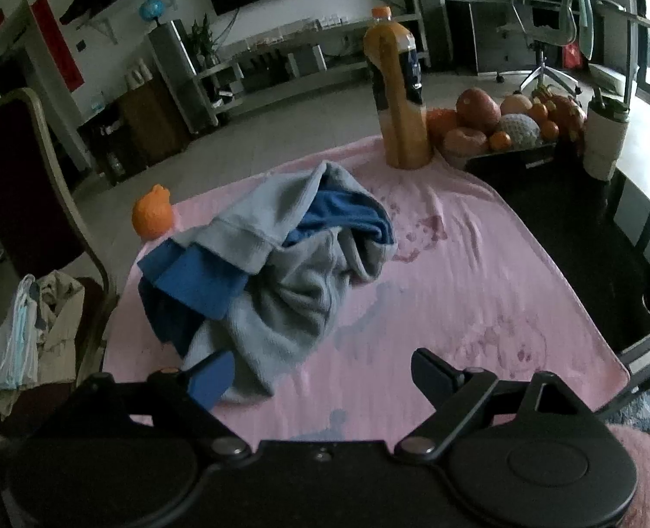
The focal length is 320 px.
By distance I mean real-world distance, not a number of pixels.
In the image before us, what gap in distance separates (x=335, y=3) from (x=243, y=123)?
1.130 metres

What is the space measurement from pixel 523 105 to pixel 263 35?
2.036m

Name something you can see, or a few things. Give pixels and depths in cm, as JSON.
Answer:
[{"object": "sweater", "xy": [274, 281], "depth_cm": 38.9}, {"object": "juice bottle", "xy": [400, 95], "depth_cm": 45.1}, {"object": "orange toy", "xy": [153, 216], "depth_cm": 59.0}]

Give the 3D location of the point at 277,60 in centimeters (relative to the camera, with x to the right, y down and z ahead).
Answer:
(-33.6, -144.6, 194.8)

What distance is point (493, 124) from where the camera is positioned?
46.6cm

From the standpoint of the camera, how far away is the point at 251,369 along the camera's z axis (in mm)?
334

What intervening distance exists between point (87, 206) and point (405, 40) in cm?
282.9

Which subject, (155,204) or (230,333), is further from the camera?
(155,204)

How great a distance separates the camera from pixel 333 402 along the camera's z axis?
0.316m

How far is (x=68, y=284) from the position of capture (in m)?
0.483

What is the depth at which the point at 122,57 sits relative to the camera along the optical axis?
5.721 feet

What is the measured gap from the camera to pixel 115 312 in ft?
1.680

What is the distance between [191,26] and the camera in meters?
1.716

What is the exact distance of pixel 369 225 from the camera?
1.251ft

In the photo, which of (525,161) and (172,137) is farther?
(172,137)

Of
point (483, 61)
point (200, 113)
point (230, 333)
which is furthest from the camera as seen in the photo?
point (200, 113)

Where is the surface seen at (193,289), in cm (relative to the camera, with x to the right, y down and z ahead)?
(-14.8, 2.8, 34.1)

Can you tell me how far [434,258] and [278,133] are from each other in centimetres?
166.5
